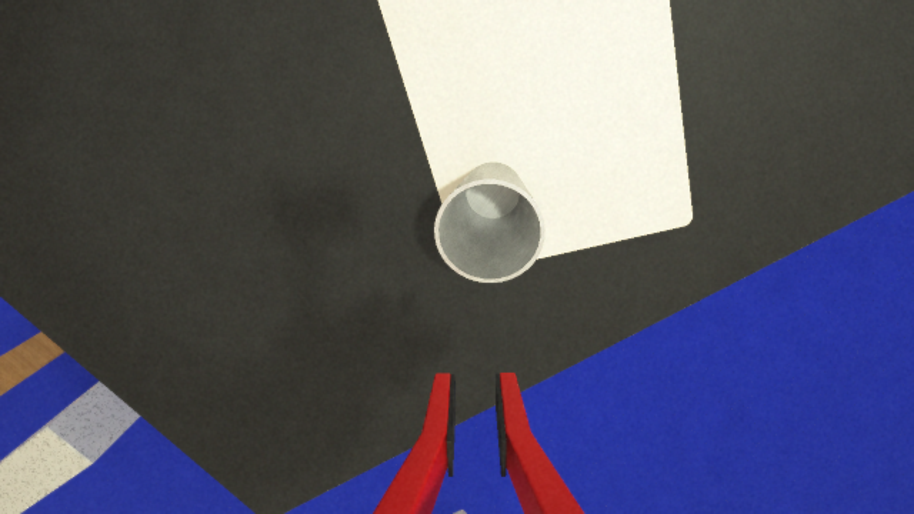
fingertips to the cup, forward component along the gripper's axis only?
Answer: approximately 9.8 in
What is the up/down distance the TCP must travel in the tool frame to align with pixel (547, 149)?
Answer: up by 1.9 in
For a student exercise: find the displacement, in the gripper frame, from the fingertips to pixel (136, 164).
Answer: left by 12.3 in, up by 1.1 in, forward by 11.5 in
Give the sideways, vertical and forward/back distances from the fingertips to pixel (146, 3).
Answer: left by 10.4 in, up by 6.3 in, forward by 11.1 in
